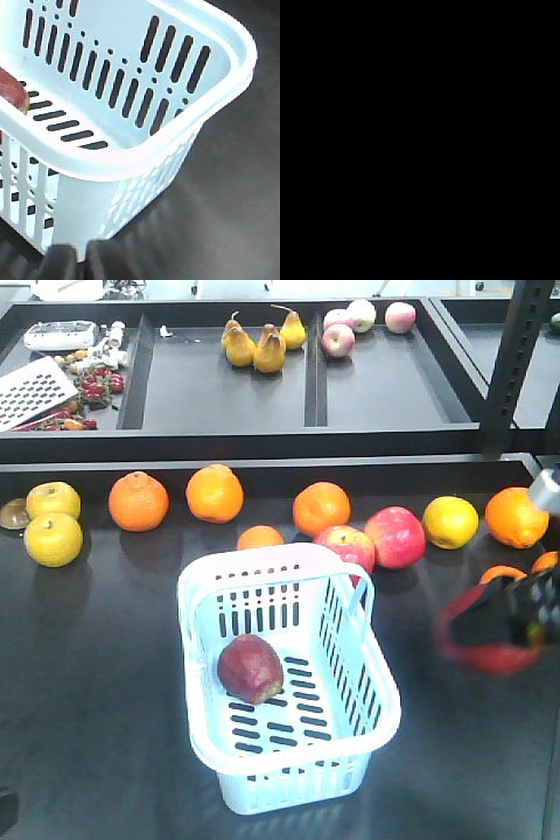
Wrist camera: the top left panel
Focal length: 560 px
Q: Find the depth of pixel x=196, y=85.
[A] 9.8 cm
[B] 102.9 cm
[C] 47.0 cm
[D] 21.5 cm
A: [C]
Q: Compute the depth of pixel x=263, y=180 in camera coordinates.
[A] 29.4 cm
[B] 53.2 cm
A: [B]
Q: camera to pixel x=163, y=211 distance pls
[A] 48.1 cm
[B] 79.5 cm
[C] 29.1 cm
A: [A]
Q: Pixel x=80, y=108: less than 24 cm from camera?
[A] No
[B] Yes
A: [A]
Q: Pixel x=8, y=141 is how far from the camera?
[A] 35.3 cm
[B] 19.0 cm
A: [A]
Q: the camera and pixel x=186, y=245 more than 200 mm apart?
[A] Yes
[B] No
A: [A]
